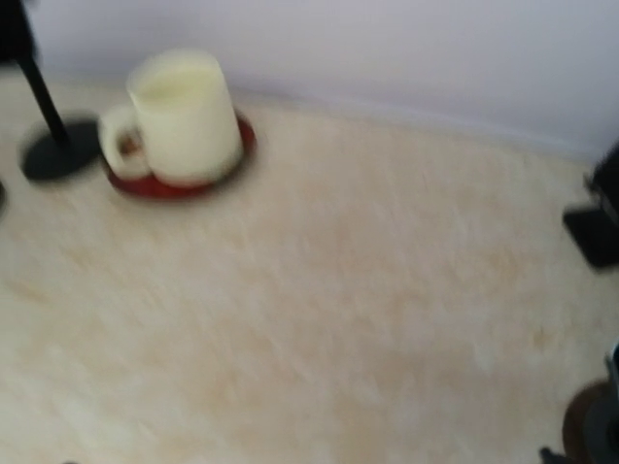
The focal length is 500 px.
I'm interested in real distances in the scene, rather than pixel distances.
### distance from the spot at pixel <136, 160> to the spot at pixel <504, 146>?
Approx. 15.1 in.

### Q: distance between the spot at pixel <191, 115> and the spot at pixel <404, 58>?
Approx. 9.5 in.

### How far back from the lens is the spot at pixel <404, 58>?
Approx. 20.4 in.

